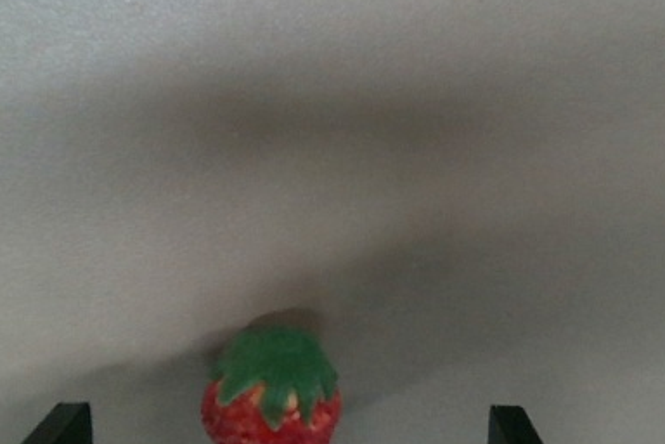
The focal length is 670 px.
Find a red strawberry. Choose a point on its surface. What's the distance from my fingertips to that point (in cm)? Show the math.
Where the fingertips would meet: pixel (292, 419), depth ≈ 16.4 cm
Red strawberry: pixel (272, 399), depth ≈ 14.3 cm
Forward = object depth − fingertip depth = 14.3 − 16.4 = -2.1 cm
Right of the fingertips ≈ -0.3 cm
Down from the fingertips ≈ -1.2 cm
Distance = √(forward² + right² + down²) = √((-2.1)² + (-0.3)² + (-1.2)²) = 2.4 cm
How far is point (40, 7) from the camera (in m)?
0.143
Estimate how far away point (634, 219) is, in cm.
17.1
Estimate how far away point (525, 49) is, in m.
0.158
